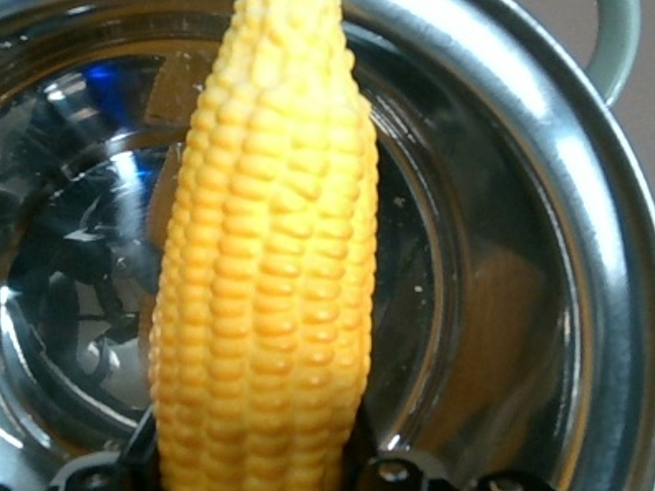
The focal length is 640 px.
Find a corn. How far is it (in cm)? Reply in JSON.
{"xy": [262, 304], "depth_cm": 11.7}
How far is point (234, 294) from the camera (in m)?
0.117
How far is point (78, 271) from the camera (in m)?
0.237
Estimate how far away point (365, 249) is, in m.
0.126
